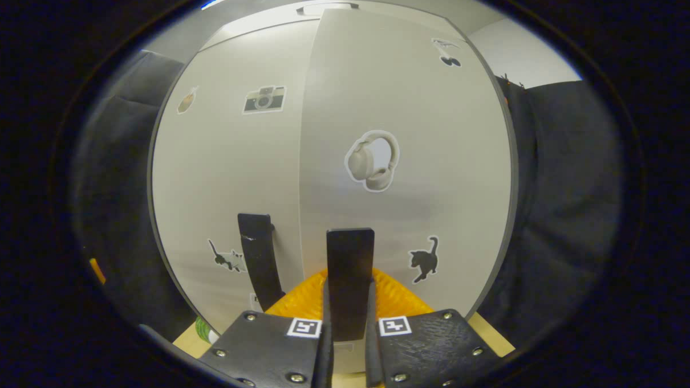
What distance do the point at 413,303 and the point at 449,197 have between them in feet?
0.337

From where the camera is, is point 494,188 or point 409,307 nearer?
point 409,307

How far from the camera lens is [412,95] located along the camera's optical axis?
0.132m

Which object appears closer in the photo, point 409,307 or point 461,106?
point 409,307

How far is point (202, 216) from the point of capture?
143 millimetres

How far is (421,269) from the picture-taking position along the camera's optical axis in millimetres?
145

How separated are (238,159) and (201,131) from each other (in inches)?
2.62

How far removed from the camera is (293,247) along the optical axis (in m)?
0.151

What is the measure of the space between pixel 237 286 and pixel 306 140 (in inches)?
7.27

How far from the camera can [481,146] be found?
13.6 centimetres

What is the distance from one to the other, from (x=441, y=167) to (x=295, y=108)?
0.140m

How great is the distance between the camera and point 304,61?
13.9 cm

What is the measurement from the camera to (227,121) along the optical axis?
14.0cm

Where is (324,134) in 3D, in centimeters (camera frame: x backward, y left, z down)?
(-13.2, 1.6, -5.2)

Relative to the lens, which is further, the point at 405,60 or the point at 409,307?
the point at 405,60

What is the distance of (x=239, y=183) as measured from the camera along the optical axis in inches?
5.70

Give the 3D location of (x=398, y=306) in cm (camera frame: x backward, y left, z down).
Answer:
(-7.8, -2.8, 6.9)

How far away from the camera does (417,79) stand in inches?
5.14

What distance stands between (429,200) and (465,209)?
42mm

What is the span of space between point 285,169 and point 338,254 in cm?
8.9

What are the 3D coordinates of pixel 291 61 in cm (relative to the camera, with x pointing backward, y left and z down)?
(-13.9, 5.8, -16.0)
